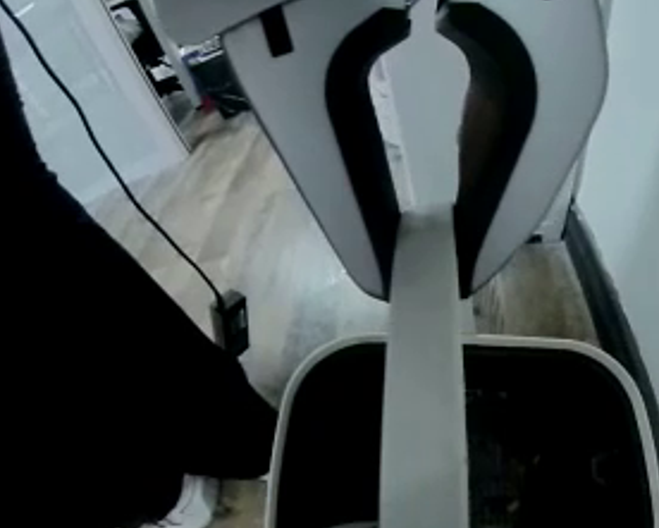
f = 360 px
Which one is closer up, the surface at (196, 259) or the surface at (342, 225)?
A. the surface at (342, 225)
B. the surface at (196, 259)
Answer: A
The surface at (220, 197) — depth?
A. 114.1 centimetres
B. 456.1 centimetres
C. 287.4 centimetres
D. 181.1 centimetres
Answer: A
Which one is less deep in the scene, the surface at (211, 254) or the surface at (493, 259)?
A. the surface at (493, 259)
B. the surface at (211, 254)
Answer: A
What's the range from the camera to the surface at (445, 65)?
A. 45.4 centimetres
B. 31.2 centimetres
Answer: A
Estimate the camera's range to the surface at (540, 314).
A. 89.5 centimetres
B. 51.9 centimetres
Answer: B
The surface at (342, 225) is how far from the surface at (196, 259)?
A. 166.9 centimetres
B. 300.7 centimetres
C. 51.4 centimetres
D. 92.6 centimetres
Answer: D
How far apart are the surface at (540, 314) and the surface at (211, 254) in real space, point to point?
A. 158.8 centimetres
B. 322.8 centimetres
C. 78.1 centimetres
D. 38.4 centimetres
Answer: C
